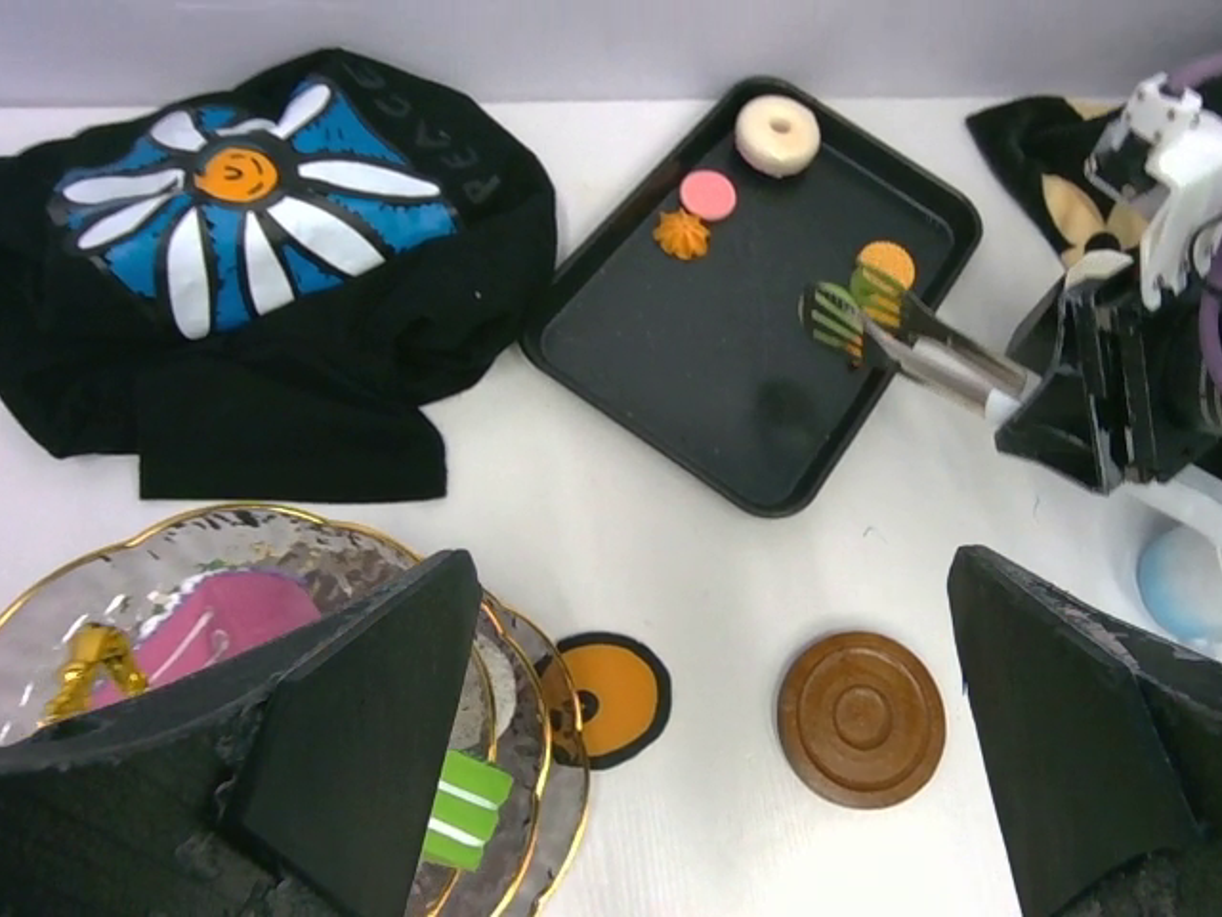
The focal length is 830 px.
**Question:** Nudging the pink pastry seen at <235, 610> so it sits nearer the image's vertical centre line means moving it which way, right or left?
**Answer:** Right

**Question:** If the pink pastry seen at <235, 610> were shoved to the right across the picture, would it head toward the middle or the edge?
**Answer:** The middle

**Question:** With one ping from a sonar on the camera, would it pick up the echo off the blue-white flower seen at <247, 211> after the one off the pink pastry seen at <235, 610>?
**Answer:** Yes

**Question:** Would a person facing the camera need to reach to their left to get the blue-white flower seen at <247, 211>?
**Answer:** No

**Question:** For someone standing in front of the camera and facing it, is the blue-white flower seen at <247, 211> to their left or right?
**Answer:** Right

